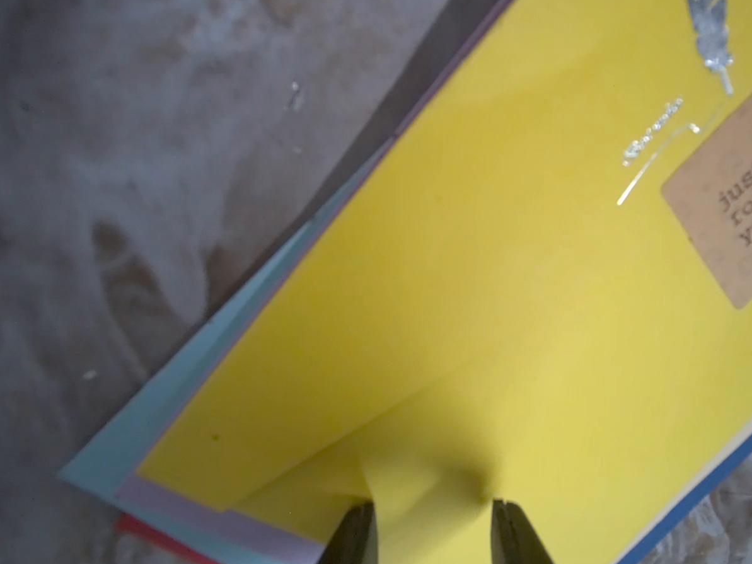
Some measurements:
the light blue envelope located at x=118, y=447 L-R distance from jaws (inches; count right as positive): -2.3
